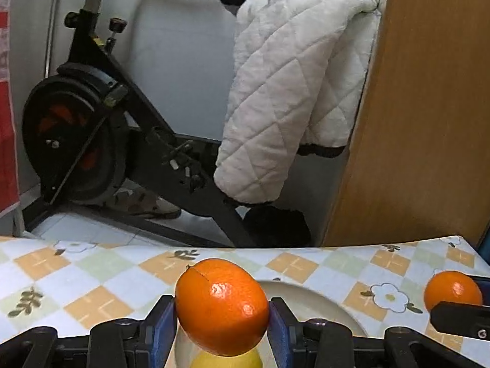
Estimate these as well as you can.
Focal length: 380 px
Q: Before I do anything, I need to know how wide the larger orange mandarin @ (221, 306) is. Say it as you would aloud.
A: four centimetres
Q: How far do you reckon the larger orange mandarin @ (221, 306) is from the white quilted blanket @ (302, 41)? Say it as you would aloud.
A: sixty-eight centimetres
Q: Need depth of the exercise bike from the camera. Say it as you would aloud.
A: one hundred sixteen centimetres
